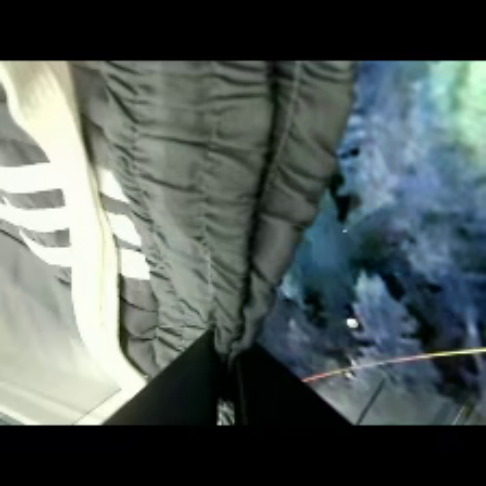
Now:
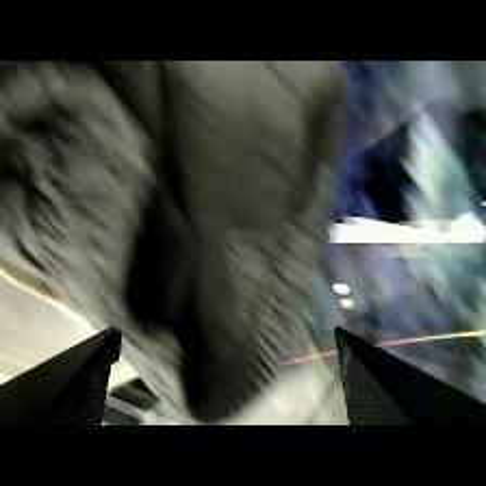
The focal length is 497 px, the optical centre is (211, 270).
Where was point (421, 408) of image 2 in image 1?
on the gripper
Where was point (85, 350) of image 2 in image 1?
on the gripper
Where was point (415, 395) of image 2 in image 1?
on the gripper
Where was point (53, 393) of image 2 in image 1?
on the gripper
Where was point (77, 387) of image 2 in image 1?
on the gripper
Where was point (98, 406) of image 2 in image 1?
on the gripper
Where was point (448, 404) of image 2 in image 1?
on the gripper
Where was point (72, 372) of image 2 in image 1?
on the gripper
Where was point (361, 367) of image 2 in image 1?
on the gripper
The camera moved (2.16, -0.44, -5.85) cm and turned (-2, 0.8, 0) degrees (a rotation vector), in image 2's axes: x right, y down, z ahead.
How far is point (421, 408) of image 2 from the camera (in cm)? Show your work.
Same point in image 1: it moves with the camera, so can't triangulate
Depth ≈ 11.0 cm
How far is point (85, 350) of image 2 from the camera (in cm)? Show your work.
Same point in image 1: it moves with the camera, so can't triangulate
Depth ≈ 14.3 cm
